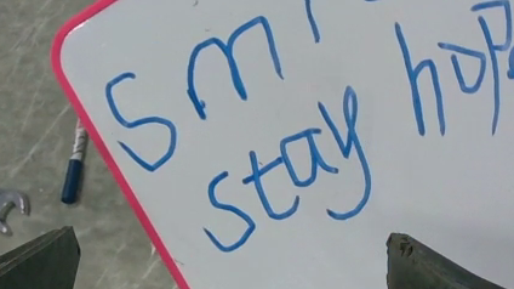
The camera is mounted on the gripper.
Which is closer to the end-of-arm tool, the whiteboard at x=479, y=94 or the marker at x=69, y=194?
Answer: The whiteboard.
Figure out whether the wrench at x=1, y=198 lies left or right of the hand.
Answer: Left.
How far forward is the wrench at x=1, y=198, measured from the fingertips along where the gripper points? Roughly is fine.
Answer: 238 mm.
